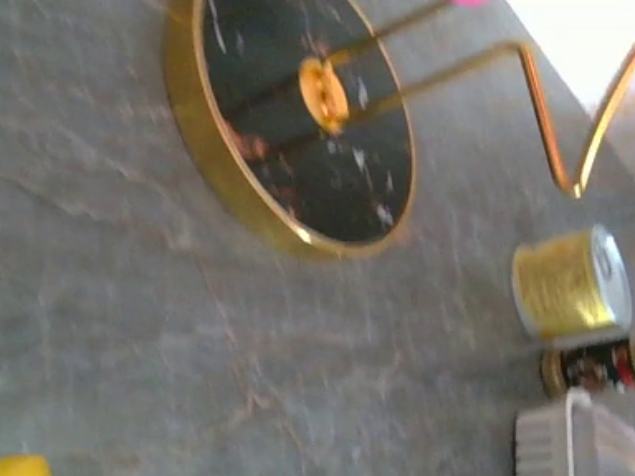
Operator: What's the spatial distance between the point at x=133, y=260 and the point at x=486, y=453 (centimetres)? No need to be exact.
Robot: About 26 centimetres.
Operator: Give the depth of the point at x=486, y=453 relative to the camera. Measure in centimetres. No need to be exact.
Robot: About 38 centimetres.
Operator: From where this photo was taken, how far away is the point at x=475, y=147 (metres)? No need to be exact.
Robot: About 0.49 metres.
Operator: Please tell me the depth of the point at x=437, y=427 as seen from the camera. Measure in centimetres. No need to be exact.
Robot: About 35 centimetres.
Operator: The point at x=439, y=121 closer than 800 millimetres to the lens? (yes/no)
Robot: Yes.
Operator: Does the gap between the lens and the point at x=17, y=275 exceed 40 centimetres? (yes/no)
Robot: No.
